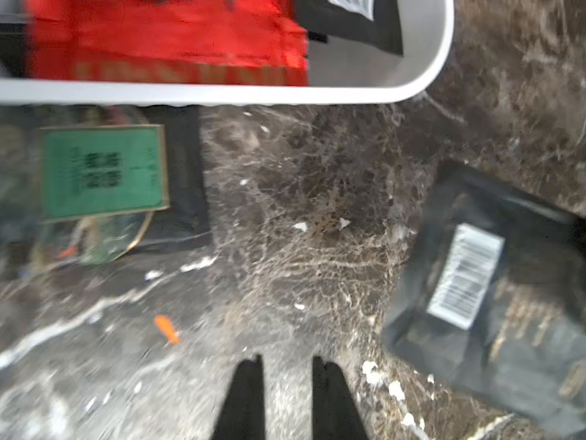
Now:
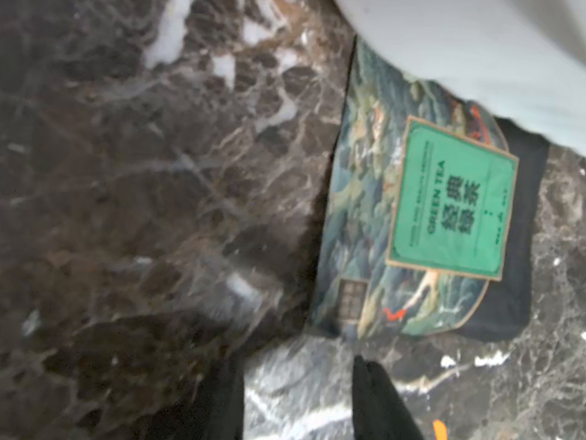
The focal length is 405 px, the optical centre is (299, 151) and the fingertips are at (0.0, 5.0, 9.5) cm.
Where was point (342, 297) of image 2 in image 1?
[12, 253]
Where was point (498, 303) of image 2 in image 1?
[169, 223]
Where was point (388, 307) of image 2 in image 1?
[54, 249]
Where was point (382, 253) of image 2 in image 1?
[36, 218]
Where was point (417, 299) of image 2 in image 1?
[79, 238]
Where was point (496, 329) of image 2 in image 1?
[176, 241]
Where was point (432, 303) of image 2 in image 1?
[96, 237]
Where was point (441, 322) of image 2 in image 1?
[114, 248]
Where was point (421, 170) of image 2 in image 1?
[57, 158]
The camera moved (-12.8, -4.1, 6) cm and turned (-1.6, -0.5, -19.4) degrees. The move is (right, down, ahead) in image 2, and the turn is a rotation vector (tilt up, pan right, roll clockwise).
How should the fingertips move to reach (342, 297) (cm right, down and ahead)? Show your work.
Match in image 1: (12, 253)
Lens distortion: small
Corrected for the turn = (12, 253) rotated by (1.6, 0.5, 19.4) degrees = (3, 141)
Disparity in x = 3 - 342 = -339 px
Pixels from centre = 3 - 299 = -296 px
Depth = (focal length * move right - pixels from centre * move ahead) / disparity = (405 * (-12.8) - (-296) * 6) / (-339) = (-5184 - (-1776)) / (-339) = -3408 / (-339) = 10.1 cm
Right of the camera ~ 1.1 cm
Down from the camera ~ 3.4 cm
From the fingertips = (right, down, depth) - fingertips = (1.1, 3.4, 10.1) - (0.0, 5.0, 9.5) = (1.1, -1.6, 0.6) cm
Would the fingertips close on that exact spot? maybe
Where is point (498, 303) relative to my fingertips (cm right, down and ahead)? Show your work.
Match in image 1: (169, 223)
Lens distortion: small
Corrected for the turn = (169, 223) rotated by (1.6, 0.5, 19.4) degrees = (159, 165)
Disparity in x = 159 - 498 = -339 px
Pixels from centre = 159 - 299 = -140 px
Depth = (focal length * move right - pixels from centre * move ahead) / disparity = (405 * (-12.8) - (-140) * 6) / (-339) = (-5184 - (-840)) / (-339) = -4344 / (-339) = 12.8 cm
Right of the camera ~ 6.3 cm
Down from the camera ~ 4.5 cm
From the fingertips = (right, down, depth) - fingertips = (6.3, 4.5, 12.8) - (0.0, 5.0, 9.5) = (6.3, -0.5, 3.3) cm
Would the fingertips close on that exact spot? no
